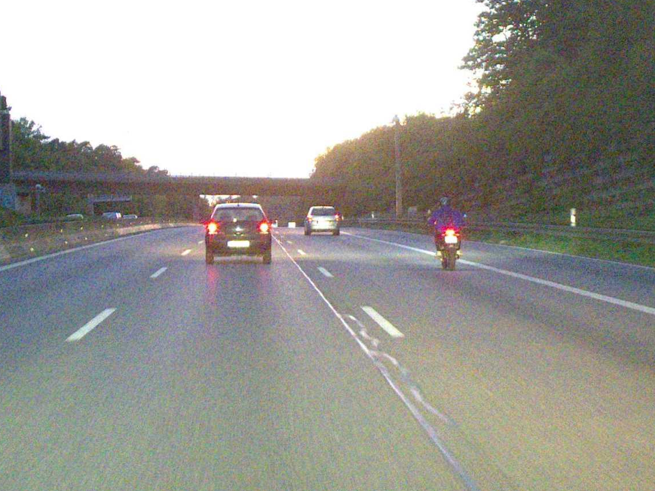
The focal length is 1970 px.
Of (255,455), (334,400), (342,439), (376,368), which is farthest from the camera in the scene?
(376,368)

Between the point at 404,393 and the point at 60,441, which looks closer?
the point at 60,441

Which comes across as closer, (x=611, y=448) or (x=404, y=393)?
(x=611, y=448)

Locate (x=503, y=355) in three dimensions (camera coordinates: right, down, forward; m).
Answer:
(1.66, 1.03, 18.67)

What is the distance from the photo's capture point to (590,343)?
20204mm

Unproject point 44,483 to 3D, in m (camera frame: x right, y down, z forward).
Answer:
(-1.47, 1.23, 10.23)

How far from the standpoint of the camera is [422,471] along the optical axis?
10864mm

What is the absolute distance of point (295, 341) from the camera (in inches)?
789

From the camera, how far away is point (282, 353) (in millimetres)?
18906

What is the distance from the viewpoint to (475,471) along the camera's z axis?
1079 cm

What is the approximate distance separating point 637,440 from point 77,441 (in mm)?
3459

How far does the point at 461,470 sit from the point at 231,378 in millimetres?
5508

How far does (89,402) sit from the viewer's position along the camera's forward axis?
14.2 meters

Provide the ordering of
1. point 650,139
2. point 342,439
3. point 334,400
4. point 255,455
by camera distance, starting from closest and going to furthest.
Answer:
point 255,455
point 342,439
point 334,400
point 650,139

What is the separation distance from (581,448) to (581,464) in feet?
2.53

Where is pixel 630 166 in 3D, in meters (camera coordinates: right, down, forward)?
(11.81, -3.08, 77.32)

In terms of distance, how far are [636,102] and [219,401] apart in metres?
65.5

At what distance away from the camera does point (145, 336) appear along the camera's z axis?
20.9m

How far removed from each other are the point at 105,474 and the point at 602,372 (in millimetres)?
7388

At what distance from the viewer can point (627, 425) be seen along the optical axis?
1305cm

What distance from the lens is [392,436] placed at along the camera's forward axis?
1241cm

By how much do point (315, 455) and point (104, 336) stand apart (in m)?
9.60

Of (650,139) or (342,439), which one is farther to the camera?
(650,139)
